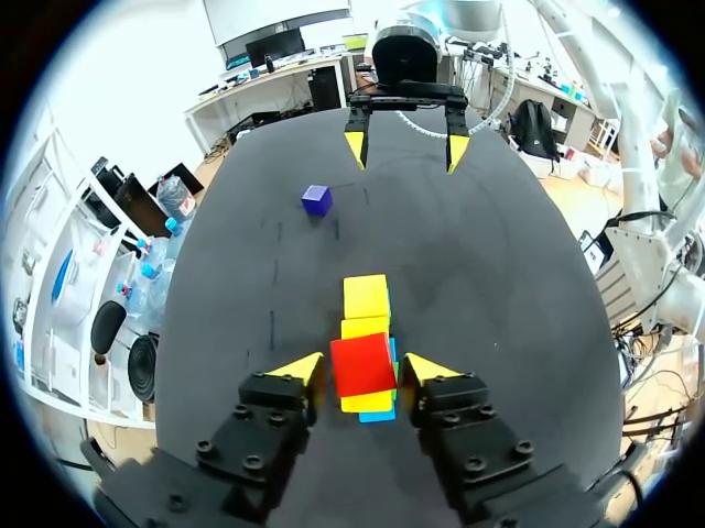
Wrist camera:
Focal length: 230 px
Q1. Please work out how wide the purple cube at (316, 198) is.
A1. 4.0 cm

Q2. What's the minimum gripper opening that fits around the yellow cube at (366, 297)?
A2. 3.1 cm

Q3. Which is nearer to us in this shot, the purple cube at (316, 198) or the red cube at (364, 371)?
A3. The red cube

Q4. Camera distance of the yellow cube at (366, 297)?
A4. 15.9 cm

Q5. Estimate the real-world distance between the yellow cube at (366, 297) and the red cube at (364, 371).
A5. 6.1 cm

